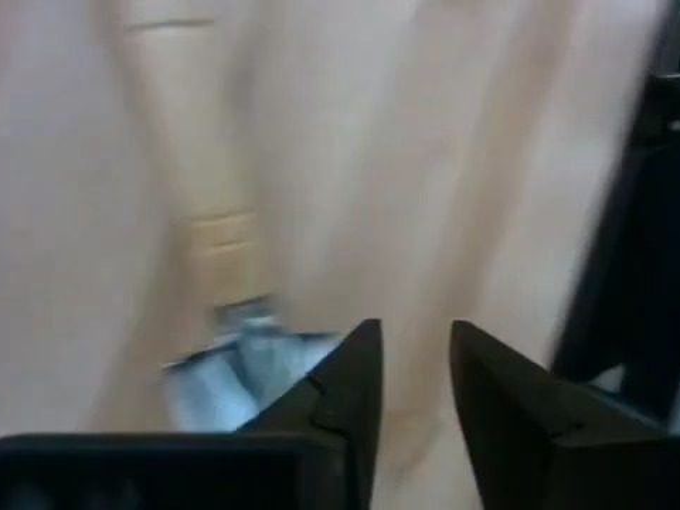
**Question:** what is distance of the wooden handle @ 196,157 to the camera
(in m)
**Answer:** roughly 0.138 m

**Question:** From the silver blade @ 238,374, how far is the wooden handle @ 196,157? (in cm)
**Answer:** roughly 6.6 cm

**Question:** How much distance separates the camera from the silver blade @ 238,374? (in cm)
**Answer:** roughly 14.2 cm

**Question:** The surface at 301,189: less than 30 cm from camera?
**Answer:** yes

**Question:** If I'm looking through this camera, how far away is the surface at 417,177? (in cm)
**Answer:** roughly 19.2 cm

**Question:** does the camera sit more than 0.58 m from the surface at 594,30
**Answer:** no

